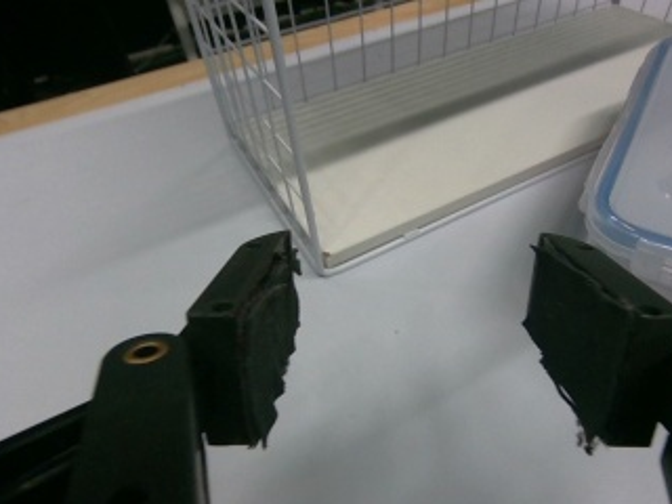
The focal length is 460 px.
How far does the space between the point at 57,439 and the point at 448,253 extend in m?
0.209

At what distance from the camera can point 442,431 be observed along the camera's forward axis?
18.2 cm

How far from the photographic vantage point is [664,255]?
0.154 meters

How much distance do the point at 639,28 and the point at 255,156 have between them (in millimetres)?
361

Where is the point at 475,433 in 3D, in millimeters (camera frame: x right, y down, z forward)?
(57, 74, 180)

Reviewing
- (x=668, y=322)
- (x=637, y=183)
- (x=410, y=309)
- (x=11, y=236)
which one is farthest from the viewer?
(x=11, y=236)

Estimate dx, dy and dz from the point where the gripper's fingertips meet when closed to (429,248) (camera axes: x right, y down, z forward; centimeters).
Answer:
(3.4, -0.9, 13.9)

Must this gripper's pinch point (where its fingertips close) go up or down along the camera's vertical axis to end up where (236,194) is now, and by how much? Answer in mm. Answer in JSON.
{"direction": "up", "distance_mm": 45}

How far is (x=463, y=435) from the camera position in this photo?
0.591 ft

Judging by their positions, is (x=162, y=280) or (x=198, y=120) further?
(x=198, y=120)

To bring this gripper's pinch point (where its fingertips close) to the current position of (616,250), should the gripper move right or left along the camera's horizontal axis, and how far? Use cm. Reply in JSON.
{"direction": "right", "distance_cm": 8.8}

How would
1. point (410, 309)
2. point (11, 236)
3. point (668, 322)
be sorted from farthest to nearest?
point (11, 236)
point (410, 309)
point (668, 322)

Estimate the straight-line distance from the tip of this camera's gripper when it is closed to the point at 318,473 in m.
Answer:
0.101

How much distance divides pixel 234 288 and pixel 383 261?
0.571 feet

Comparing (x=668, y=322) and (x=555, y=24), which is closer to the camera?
(x=668, y=322)

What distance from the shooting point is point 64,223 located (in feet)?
0.966

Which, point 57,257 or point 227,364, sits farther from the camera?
point 57,257

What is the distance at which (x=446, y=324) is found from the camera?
8.60 inches

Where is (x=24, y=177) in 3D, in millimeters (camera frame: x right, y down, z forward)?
(-217, -52, 334)

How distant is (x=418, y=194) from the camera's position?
0.865ft

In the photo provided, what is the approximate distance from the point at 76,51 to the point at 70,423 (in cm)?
200.5

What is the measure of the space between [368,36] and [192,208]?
0.247 m

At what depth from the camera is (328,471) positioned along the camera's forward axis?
0.568ft

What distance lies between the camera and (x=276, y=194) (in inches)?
11.01

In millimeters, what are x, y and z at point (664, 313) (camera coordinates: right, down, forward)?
(52, 10, 68)

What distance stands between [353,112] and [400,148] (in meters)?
0.056

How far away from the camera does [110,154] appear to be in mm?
344
